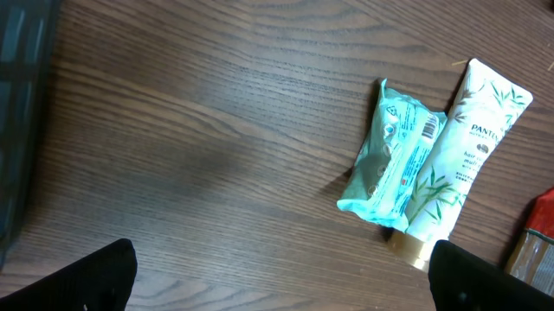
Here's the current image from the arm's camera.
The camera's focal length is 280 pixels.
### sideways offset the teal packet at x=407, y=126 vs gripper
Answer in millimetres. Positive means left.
-114

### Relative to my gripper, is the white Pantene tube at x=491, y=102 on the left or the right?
right

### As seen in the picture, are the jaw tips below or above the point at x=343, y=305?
above

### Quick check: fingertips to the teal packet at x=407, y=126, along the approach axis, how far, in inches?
6.4

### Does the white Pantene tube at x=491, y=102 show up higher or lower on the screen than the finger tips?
higher

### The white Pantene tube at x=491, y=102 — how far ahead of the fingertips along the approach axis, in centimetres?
20.1

